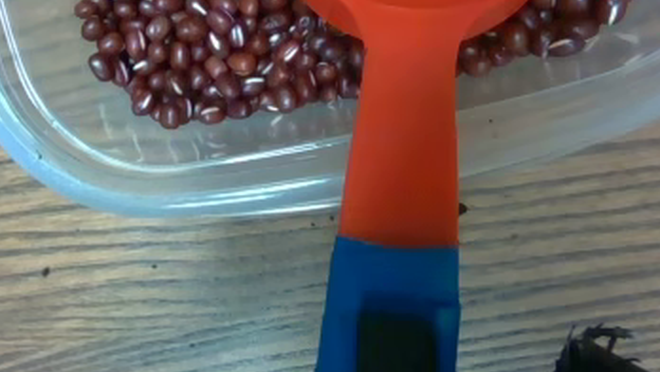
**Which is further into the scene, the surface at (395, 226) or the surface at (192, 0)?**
The surface at (192, 0) sits farther back.

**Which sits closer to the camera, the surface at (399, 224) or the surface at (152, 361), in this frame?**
That would be the surface at (399, 224).

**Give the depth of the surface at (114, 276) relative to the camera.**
Maybe 19.9 cm.

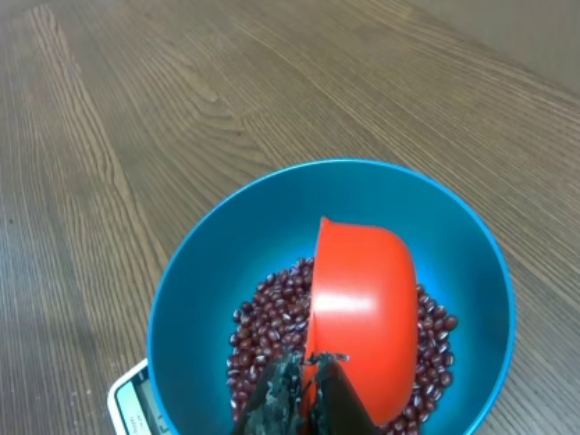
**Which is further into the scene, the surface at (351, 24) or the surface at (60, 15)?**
The surface at (60, 15) sits farther back.

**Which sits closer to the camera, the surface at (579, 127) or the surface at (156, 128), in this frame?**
That would be the surface at (579, 127).

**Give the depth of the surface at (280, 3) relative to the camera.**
Maybe 59.6 cm.

